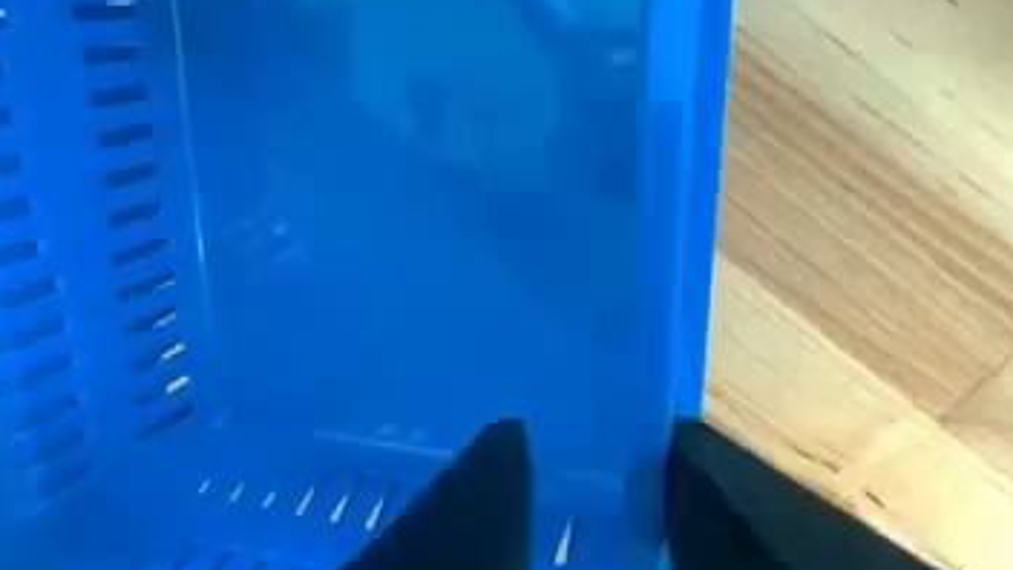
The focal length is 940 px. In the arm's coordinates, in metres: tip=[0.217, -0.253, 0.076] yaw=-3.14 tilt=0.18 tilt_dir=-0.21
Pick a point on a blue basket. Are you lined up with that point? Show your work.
Blue basket: pixel (648, 456)
Spot straight below the gripper: (634, 275)
Error right in the image ≈ 0.006 m
Error up in the image ≈ 0.003 m
Image right, in the arm's axes = (cos(yaw), sin(yaw)) = (cos(-3.14), sin(-3.14)) = (-1.000, -0.002)
Image up, in the arm's axes = (-sin(yaw), cos(yaw)) = (0.002, -1.000)
Move = error right · image right + error up · image up = 0.006 · (-1.000, -0.002) + 0.003 · (0.002, -1.000) = (-0.006, -0.003) m
Target = tip + move = (0.217, -0.253) + (-0.006, -0.003) = (0.211, -0.256) m
Distance to move = √((-0.006)² + (-0.003)²) = 0.007 m
Lined up (within 0.02 m)? 0.007 < 0.02, so yes
